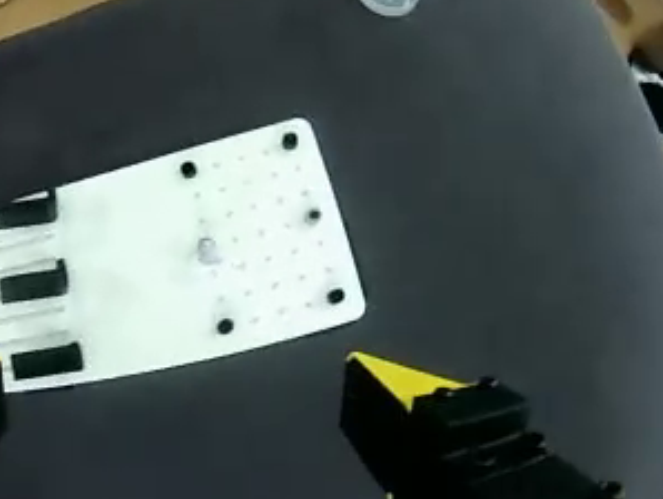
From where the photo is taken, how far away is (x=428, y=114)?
0.380 metres

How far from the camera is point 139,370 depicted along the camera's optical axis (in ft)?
1.033

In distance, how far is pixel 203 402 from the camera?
0.322 meters

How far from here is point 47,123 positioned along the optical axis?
0.343m

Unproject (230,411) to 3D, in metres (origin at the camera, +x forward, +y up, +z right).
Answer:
(0.323, -0.118, -0.067)

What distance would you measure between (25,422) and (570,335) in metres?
0.451

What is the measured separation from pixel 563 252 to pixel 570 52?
20.5 centimetres

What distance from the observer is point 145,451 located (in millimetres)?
310

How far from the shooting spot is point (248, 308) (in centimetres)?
33.2

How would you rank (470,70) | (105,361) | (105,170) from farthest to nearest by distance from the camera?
(470,70) > (105,170) > (105,361)

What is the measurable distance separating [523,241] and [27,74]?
46.8 centimetres

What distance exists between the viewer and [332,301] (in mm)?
334

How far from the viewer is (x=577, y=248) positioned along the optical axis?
0.377m

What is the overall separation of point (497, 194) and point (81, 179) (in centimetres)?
34.3

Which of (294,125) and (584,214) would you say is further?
(584,214)

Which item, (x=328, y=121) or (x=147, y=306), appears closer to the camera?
(x=147, y=306)

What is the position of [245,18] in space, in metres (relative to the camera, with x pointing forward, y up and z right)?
(0.379, 0.204, -0.068)

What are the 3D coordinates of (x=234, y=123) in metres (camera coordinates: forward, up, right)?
(0.360, 0.100, -0.075)

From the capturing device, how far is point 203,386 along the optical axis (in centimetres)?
32.4

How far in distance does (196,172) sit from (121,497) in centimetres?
26.3

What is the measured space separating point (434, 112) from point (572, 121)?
14.9 centimetres

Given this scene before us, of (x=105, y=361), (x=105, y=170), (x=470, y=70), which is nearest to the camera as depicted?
(x=105, y=361)
